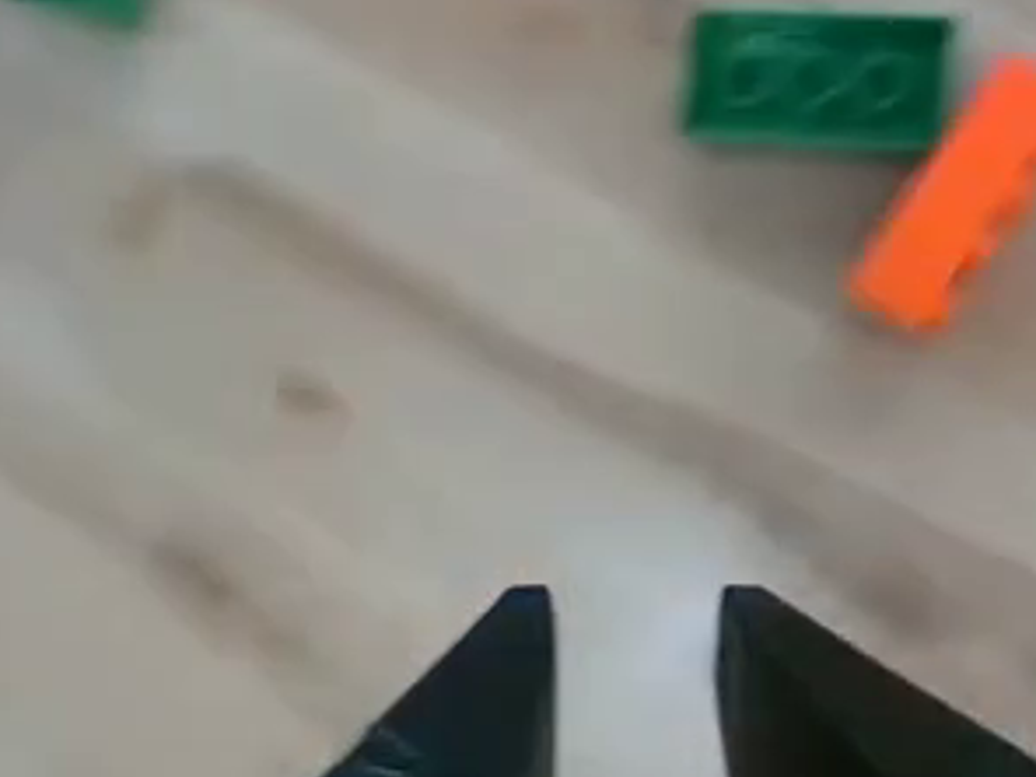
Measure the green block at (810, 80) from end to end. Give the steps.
Physical size: about 6.1 cm
Edges: (692, 74), (944, 87)
Size in pixels = sqrt((944 - 692)^2 + (87 - 74)^2) = 252 px
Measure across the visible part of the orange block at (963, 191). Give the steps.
Physical size: about 2.5 cm
Edges: (926, 165), (1011, 226)
Size in pixels = sqrt((1011 - 926)^2 + (226 - 165)^2) = 105 px
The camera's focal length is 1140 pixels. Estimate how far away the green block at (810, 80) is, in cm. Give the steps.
Distance = focal length * physical size / size in pixels = 1140 * 6.1 / 252 = 27.6 cm
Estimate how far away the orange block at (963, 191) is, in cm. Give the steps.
Distance = focal length * physical size / size in pixels = 1140 * 2.5 / 105 = 27.1 cm
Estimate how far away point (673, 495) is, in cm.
31.2
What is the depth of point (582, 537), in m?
0.319
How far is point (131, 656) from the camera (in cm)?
35.9
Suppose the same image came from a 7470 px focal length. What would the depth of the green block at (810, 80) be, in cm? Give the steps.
Distance = focal length * physical size / size in pixels = 7470 * 6.1 / 252 = 180.8 cm
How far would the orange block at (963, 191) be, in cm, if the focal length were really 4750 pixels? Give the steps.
Distance = focal length * physical size / size in pixels = 4750 * 2.5 / 105 = 113.1 cm
